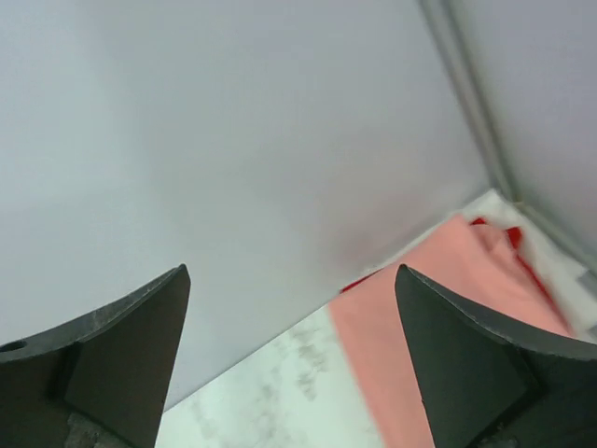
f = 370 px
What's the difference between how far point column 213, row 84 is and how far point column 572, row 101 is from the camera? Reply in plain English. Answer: Around 79 mm, I think.
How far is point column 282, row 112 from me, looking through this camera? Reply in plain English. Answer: The depth is 391 mm.
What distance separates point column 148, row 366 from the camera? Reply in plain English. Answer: Somewhere near 108 mm.
